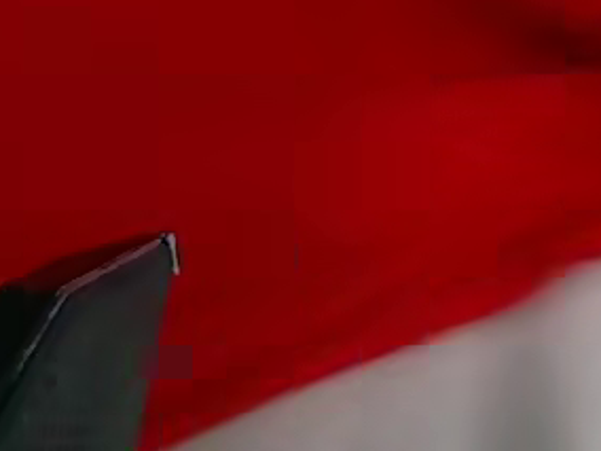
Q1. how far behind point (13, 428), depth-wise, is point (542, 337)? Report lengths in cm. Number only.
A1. 8.2

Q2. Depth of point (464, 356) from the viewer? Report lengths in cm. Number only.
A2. 14.8

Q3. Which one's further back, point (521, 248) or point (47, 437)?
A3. point (521, 248)

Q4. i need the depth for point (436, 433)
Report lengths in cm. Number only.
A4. 14.0

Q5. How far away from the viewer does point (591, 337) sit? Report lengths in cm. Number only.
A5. 14.9

